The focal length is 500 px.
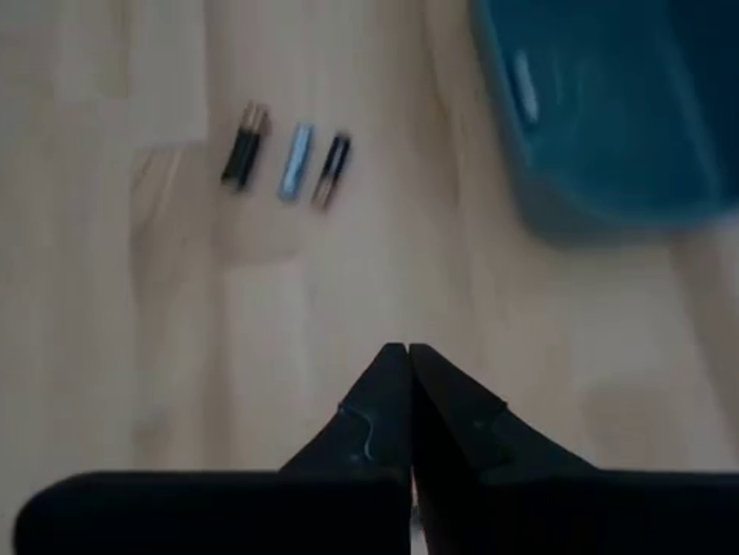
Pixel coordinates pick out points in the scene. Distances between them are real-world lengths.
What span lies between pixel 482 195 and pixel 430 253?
46mm

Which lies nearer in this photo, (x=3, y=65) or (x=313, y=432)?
(x=313, y=432)

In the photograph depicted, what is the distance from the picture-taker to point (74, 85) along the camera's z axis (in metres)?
0.296

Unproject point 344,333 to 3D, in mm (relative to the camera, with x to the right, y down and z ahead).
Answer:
(-14, 29, 263)

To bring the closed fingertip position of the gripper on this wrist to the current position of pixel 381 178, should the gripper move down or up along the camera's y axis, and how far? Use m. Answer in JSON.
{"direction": "up", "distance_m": 0.075}

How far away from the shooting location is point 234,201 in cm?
28.0

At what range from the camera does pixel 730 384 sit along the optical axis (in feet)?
0.857

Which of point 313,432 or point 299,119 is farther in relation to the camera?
point 299,119

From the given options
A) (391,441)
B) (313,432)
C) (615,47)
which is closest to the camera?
(391,441)

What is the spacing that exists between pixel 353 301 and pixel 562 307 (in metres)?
0.111

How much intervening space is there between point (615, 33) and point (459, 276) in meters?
0.184

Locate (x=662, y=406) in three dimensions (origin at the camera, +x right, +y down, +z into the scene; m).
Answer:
(0.149, 0.065, 0.258)

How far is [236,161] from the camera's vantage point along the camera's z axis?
275mm

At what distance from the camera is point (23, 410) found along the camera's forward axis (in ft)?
0.817

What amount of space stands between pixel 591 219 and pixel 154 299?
9.57 inches

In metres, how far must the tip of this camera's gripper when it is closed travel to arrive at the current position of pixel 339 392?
0.153

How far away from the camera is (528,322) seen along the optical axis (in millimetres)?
267

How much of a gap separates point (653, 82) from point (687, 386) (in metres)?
0.177

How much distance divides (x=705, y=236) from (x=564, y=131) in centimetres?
9.7

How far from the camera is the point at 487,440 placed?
0.217 feet

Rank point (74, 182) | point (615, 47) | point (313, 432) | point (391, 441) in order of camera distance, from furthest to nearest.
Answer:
1. point (615, 47)
2. point (74, 182)
3. point (313, 432)
4. point (391, 441)

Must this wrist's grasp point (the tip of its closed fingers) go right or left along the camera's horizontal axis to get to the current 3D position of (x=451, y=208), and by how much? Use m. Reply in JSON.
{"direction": "right", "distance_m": 0.038}

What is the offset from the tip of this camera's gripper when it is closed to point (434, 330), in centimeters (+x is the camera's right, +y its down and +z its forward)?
(2.7, 0.9, 15.5)

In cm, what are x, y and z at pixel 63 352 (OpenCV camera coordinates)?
(-16.1, 3.9, 25.7)

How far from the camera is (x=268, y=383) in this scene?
0.839 feet

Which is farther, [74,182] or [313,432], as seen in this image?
[74,182]

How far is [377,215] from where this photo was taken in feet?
0.919
